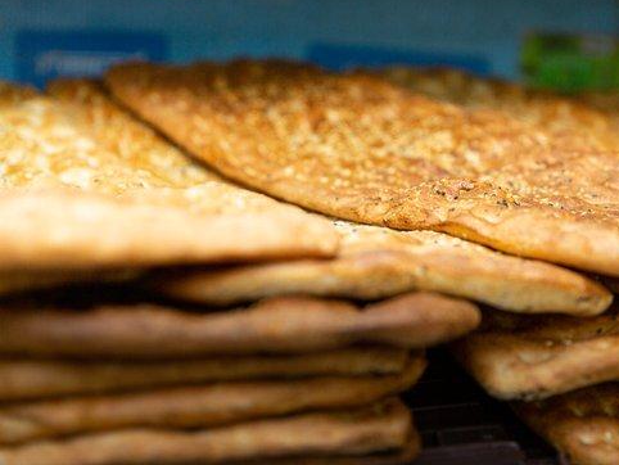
closest to lens, the flatbread at pixel <396, 275> or the green label: the flatbread
the blue sign at pixel <388, 58> minus point <8, 123> depth: 8.0 inches
greater camera distance (point <82, 348>, point <290, 176>): point <290, 176>
est. distance the blue sign at pixel <388, 58> to the green label at pixel <608, 63>: 7.5 inches
point <482, 150> camera depth: 30.5 inches
